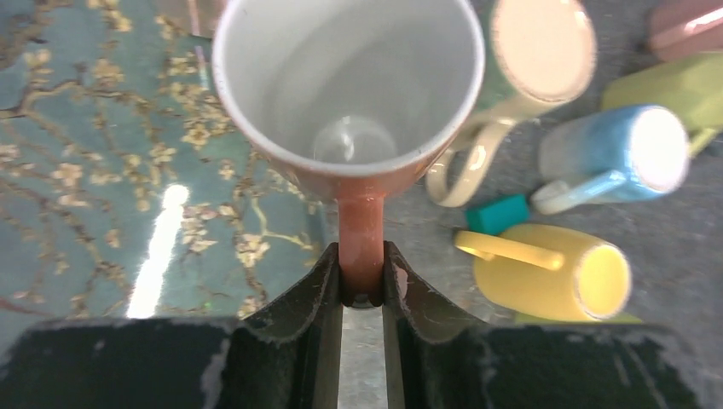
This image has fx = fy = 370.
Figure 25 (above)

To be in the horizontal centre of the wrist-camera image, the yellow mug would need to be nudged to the left.
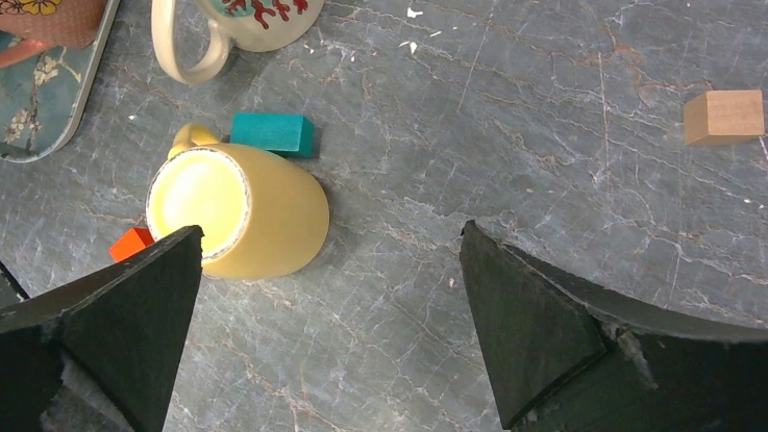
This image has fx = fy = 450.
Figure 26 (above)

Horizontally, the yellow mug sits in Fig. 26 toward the left.
